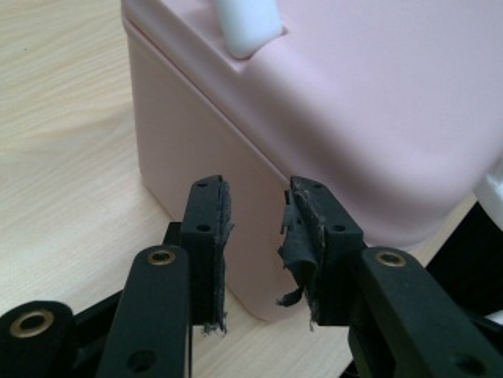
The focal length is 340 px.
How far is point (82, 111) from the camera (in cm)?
27.5
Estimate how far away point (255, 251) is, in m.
0.160
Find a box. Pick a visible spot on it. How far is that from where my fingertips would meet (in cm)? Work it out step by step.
Where the fingertips would meet: pixel (256, 211), depth ~ 11.4 cm
Box: pixel (381, 103), depth ~ 10.2 cm
Ahead = object depth - fingertip depth = 10.2 - 11.4 = -1.2 cm
Right of the fingertips ~ 3.7 cm
Down from the fingertips ~ -3.3 cm
Total distance = sqrt(ahead**2 + right**2 + down**2) = sqrt((-1.2)**2 + 3.7**2 + (-3.3)**2) = 5.1 cm
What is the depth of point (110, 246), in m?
0.218
